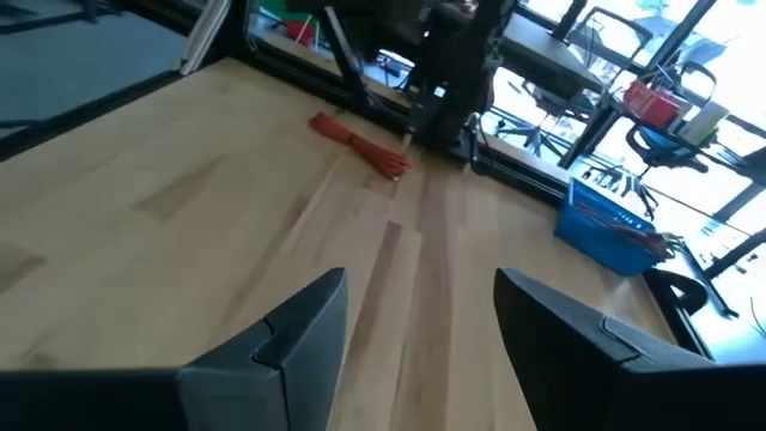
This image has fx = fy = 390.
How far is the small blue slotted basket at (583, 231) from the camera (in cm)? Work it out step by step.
True size ≈ 15.1 cm
Edge pixels: (562, 205), (657, 263)
Size in pixels = √((657 - 562)² + (263 - 205)²) = 111 px
Depth = focal length · true size / size in pixels = 390 · 15.1 / 111 = 53.1 cm
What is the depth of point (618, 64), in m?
2.91
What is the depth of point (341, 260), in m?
0.38
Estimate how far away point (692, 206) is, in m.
3.48
